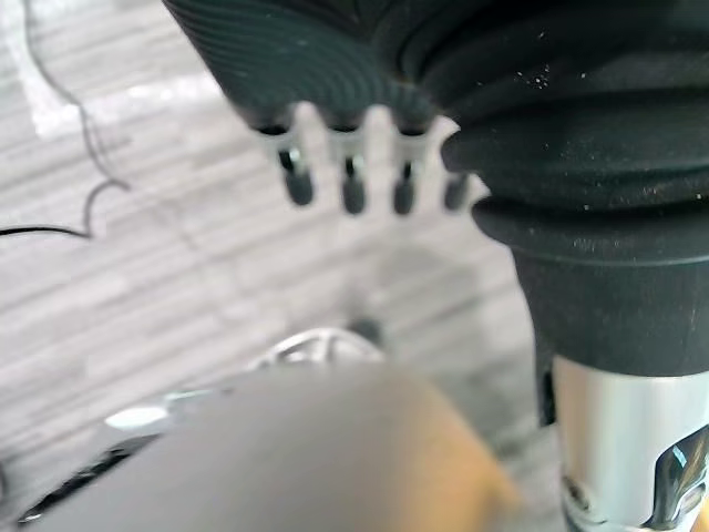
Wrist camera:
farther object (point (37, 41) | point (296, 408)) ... Point (37, 41).
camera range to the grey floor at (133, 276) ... 57 cm.
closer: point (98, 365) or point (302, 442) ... Point (302, 442).
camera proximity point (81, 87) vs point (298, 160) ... Point (298, 160).
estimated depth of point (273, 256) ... 59 cm.
